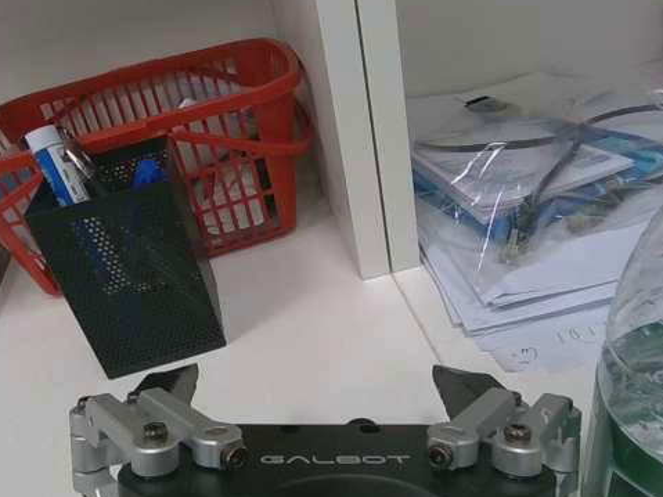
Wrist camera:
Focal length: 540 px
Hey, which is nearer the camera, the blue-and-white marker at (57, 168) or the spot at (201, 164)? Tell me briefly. Going with the blue-and-white marker at (57, 168).
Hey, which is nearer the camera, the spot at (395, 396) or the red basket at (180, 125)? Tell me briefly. Going with the spot at (395, 396).
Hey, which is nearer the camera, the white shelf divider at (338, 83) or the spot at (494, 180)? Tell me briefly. Going with the white shelf divider at (338, 83).
